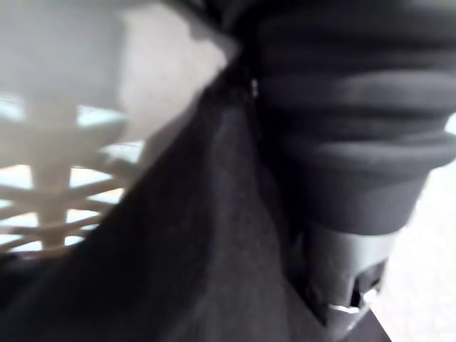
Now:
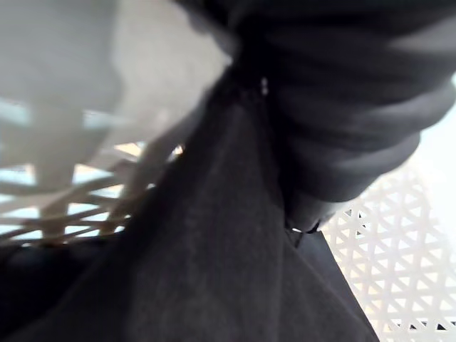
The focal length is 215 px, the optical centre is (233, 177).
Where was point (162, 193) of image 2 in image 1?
on the gripper
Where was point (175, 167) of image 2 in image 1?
on the gripper
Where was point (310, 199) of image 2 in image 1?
on the gripper
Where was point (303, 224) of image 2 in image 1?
on the gripper
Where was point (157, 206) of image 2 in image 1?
on the gripper
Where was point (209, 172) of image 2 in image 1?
moved
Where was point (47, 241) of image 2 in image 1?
on the gripper
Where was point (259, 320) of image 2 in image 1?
out of view
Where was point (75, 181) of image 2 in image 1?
on the gripper
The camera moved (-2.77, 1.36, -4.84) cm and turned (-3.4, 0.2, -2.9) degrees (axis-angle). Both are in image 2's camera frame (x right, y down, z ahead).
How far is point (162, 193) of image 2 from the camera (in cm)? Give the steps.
In image 1: it moves with the camera, so can't triangulate
Depth: about 6.4 cm
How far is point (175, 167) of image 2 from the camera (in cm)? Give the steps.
In image 1: it moves with the camera, so can't triangulate
Depth: about 6.9 cm
